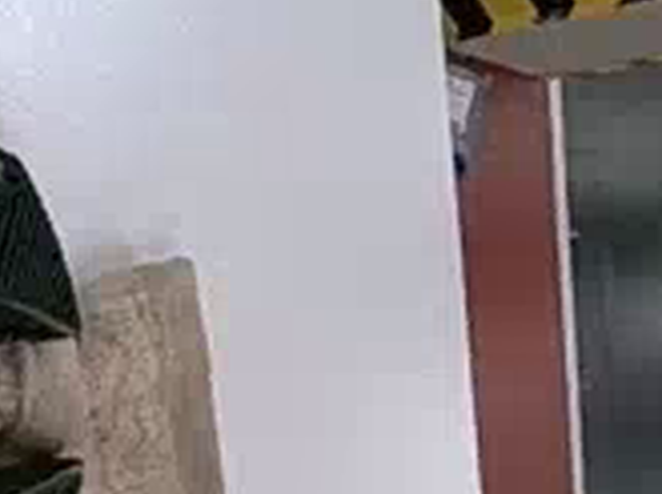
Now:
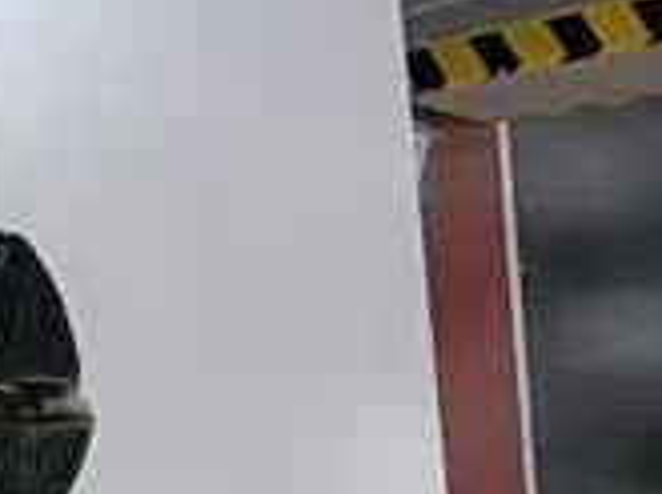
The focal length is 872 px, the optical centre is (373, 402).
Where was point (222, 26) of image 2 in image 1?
out of view
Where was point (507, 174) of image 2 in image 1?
[558, 136]
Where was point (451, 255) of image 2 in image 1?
[495, 220]
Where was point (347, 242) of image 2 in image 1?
[333, 114]
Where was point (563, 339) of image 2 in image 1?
[614, 313]
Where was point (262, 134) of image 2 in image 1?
out of view
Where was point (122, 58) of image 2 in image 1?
out of view
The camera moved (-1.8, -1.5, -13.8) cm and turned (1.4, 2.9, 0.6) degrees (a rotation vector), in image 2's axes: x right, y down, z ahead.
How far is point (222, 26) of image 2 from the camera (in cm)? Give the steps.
In image 1: out of view, so can't triangulate
Depth by eye ≈ 38.1 cm
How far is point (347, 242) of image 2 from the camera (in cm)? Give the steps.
In image 1: (333, 114)
Lens distortion: small
Corrected for the turn = (333, 114) rotated by (-1.4, -2.9, -0.6) degrees = (286, 137)
Parallax in y = 137 - 242 = -105 px
Pixels from centre = 137 - 402 = -265 px
Depth = (focal length · move down - pixels from centre · move ahead) / parallax = (872 · (-1.5) - (-265) · (-13.8)) / (-105) = (-1308 - 3657) / (-105) = -4965 / (-105) = 47.3 cm
